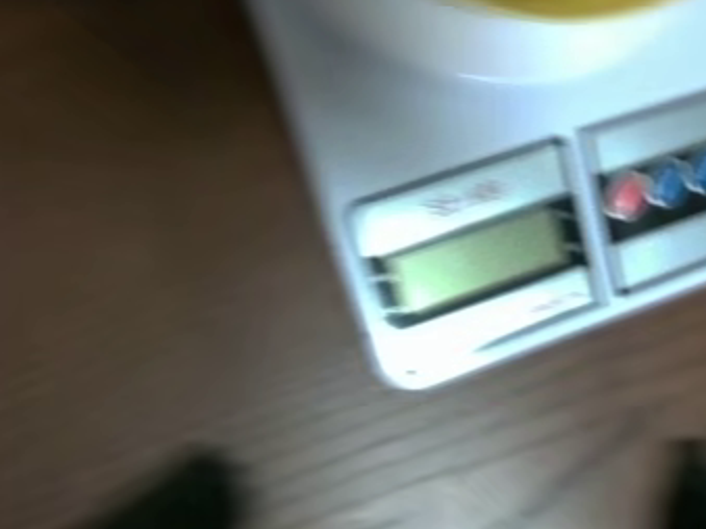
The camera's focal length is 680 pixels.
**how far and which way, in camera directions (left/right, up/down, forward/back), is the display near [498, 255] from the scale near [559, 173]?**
Left: 1.8 cm, down: 2.5 cm and back: 0.0 cm.

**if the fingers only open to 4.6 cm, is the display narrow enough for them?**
Yes.

